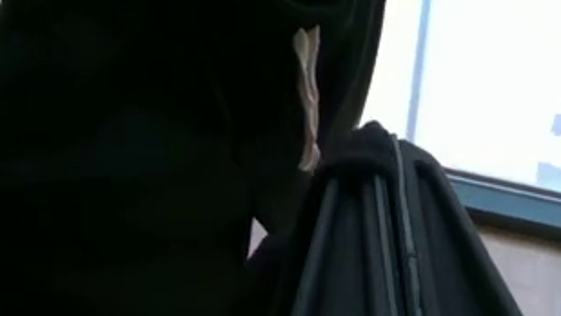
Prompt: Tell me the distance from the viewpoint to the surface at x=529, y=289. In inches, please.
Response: 46.4 inches

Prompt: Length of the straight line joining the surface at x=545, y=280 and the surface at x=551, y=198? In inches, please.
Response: 7.2 inches

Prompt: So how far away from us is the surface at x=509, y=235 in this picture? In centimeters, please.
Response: 124.8 centimeters

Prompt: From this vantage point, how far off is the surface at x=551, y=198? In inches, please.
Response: 48.8 inches

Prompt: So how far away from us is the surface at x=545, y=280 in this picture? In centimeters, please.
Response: 118.2 centimeters

